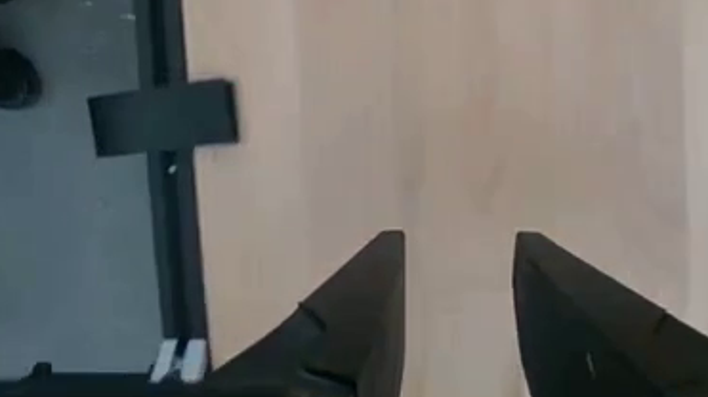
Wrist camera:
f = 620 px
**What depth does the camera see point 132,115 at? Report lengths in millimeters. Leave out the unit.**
247

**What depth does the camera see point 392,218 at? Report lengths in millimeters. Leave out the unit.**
239

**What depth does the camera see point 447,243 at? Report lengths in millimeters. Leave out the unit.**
236

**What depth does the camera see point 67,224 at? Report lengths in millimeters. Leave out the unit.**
1196

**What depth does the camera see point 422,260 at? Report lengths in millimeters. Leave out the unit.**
239

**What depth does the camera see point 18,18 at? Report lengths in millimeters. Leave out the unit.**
1159

